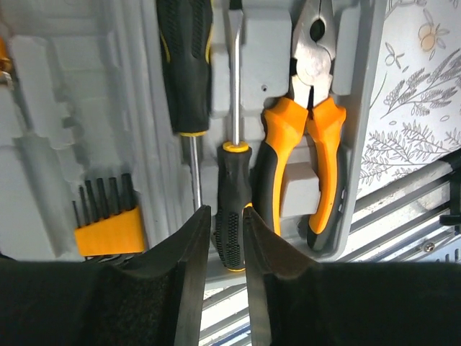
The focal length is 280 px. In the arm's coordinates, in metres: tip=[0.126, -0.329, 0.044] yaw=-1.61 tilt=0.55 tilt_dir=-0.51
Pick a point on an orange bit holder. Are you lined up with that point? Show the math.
Orange bit holder: pixel (109, 231)
Going straight down, the gripper lands at: (218, 199)
Gap right in the image ≈ -0.062 m
Gap up in the image ≈ -0.015 m
Image right, in the arm's axes = (cos(yaw), sin(yaw)) = (cos(-1.61), sin(-1.61)) = (-0.039, -0.999)
Image up, in the arm's axes = (-sin(yaw), cos(yaw)) = (0.999, -0.039)
Move = gap right · image right + gap up · image up = -0.062 · (-0.039, -0.999) + (-0.015) · (0.999, -0.039) = (-0.013, 0.063) m
Goal = tip + move = (0.126, -0.329) + (-0.013, 0.063) = (0.113, -0.266) m
Distance to move = √((-0.013)² + 0.063²) = 0.064 m
Lined up (within 0.02 m)? 0.064 ≥ 0.02, so no
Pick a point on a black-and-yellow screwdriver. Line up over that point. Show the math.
Black-and-yellow screwdriver: pixel (186, 65)
Going straight down, the gripper lands at: (218, 199)
Gap right in the image ≈ -0.016 m
Gap up in the image ≈ 0.072 m
Image right, in the arm's axes = (cos(yaw), sin(yaw)) = (cos(-1.61), sin(-1.61)) = (-0.039, -0.999)
Image up, in the arm's axes = (-sin(yaw), cos(yaw)) = (0.999, -0.039)
Move = gap right · image right + gap up · image up = -0.016 · (-0.039, -0.999) + 0.072 · (0.999, -0.039) = (0.073, 0.013) m
Goal = tip + move = (0.126, -0.329) + (0.073, 0.013) = (0.199, -0.316) m
Distance to move = √(0.073² + 0.013²) = 0.074 m
Already lined up (within 0.02 m)? 0.074 ≥ 0.02, so no
